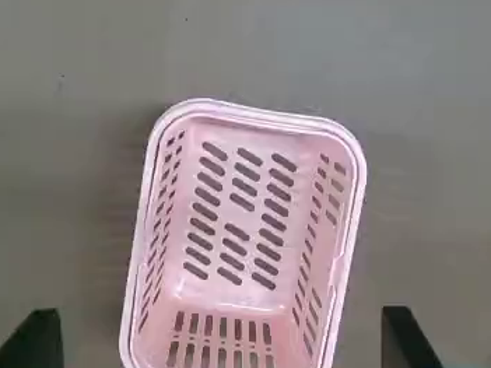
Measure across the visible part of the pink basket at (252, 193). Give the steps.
True size ≈ 19.7 cm
Edges: (135, 238), (347, 273)
Size in the image = √((347 − 135)² + (273 − 238)²) = 215 px
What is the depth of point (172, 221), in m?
0.636
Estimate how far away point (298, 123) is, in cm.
48.6
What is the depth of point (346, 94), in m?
0.639
